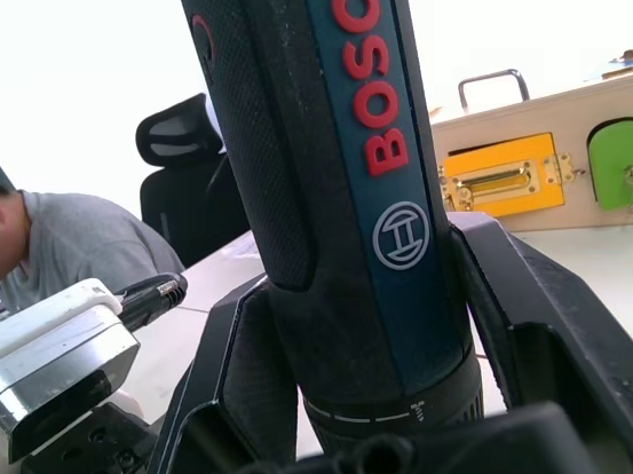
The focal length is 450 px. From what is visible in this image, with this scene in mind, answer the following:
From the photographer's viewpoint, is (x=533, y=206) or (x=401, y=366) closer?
(x=401, y=366)

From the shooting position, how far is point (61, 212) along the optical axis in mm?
878

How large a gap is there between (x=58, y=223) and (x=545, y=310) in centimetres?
96.8

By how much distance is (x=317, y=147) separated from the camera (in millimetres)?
62

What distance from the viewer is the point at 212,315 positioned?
0.082 meters

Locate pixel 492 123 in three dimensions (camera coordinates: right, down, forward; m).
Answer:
(0.163, -0.105, 0.414)

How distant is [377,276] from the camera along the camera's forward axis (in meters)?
0.068

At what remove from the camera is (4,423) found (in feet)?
0.350

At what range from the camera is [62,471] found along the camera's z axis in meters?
0.142

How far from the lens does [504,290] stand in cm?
6.2

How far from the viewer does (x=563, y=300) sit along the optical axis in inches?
2.36

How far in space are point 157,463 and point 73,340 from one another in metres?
0.070

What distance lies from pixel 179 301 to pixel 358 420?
4.44 inches

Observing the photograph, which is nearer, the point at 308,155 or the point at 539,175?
the point at 308,155

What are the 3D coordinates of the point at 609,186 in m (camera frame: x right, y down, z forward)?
(0.243, -0.042, 0.367)

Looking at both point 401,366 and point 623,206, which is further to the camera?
point 623,206

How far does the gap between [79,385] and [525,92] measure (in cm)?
40.4
